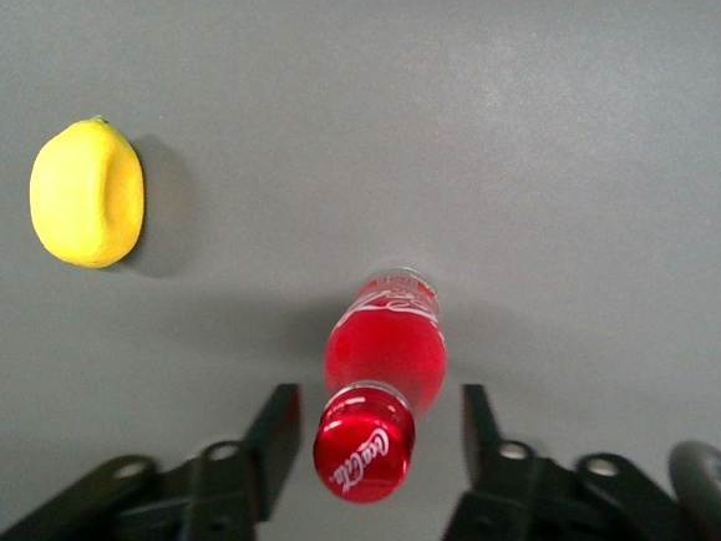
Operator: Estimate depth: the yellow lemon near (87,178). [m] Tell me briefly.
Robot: The distance between the lens and the yellow lemon near (87,178) is 0.259 m.
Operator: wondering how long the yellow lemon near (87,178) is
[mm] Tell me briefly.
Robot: The longest measurement of the yellow lemon near (87,178) is around 83 mm.
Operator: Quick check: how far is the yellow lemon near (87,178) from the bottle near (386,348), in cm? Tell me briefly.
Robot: Straight-line distance, the yellow lemon near (87,178) to the bottle near (386,348): 20.3 cm.
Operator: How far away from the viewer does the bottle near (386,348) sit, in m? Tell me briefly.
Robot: From the lens, the bottle near (386,348) is about 0.167 m away.
